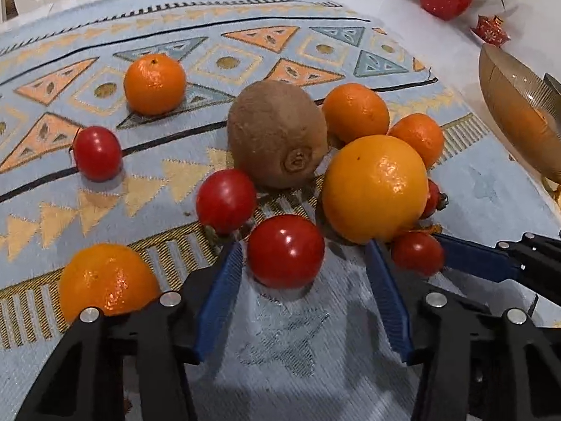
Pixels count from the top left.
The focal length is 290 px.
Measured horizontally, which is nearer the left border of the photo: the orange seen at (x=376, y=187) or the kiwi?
The kiwi.

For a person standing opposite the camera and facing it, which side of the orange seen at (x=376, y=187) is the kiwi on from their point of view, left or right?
Right.

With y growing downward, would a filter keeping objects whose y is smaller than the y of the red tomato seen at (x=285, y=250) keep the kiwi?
Yes.

